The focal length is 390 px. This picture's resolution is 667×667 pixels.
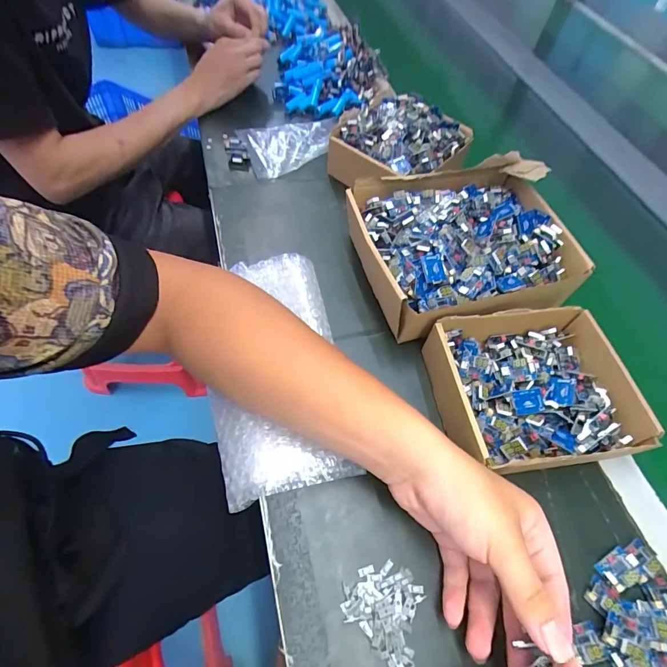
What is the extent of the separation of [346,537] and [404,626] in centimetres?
7.0

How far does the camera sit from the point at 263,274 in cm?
41.4

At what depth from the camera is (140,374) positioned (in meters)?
1.11

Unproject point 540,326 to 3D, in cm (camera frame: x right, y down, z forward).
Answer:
(21.5, -0.7, 40.7)

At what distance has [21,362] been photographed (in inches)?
10.41

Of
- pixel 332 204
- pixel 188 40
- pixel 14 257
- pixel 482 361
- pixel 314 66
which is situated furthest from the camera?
pixel 188 40

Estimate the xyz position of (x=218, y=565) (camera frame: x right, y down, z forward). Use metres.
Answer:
(-0.140, 0.281, 0.476)

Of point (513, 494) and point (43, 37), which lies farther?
point (43, 37)

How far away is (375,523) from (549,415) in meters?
0.19

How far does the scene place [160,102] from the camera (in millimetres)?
626

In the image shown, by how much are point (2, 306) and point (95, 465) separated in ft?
0.95

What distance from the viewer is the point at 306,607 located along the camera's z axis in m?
0.29

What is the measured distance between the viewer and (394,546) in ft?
1.02

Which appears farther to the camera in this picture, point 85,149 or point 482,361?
point 85,149

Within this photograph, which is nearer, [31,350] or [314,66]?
[31,350]

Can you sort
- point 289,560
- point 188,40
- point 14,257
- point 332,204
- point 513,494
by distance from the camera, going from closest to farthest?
point 14,257
point 513,494
point 289,560
point 332,204
point 188,40

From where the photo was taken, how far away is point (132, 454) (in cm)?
49.0

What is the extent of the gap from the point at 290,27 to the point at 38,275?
0.88 meters

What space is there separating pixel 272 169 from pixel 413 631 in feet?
1.84

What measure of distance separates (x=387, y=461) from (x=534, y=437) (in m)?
0.16

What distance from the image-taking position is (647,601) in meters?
0.30

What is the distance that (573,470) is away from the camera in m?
0.36

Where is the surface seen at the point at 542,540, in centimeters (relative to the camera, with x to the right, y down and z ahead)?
(14.4, 14.2, 27.0)
